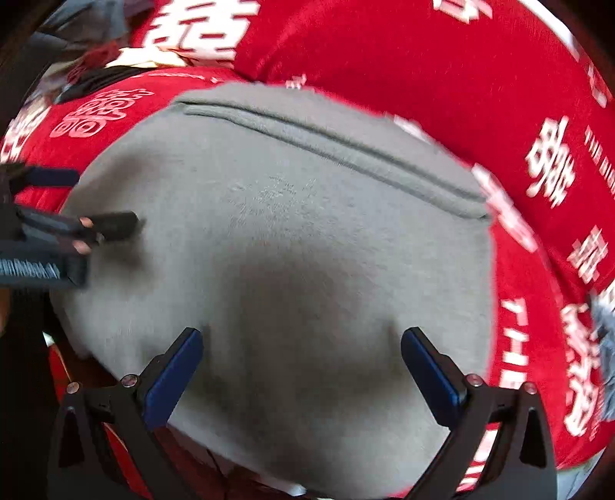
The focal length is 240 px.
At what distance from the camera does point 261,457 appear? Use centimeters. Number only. 8.2
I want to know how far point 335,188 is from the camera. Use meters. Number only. 0.175
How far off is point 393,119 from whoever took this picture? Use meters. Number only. 0.371
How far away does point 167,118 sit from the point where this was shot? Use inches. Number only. 8.0
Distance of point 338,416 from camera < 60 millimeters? nope
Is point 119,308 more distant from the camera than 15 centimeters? nope
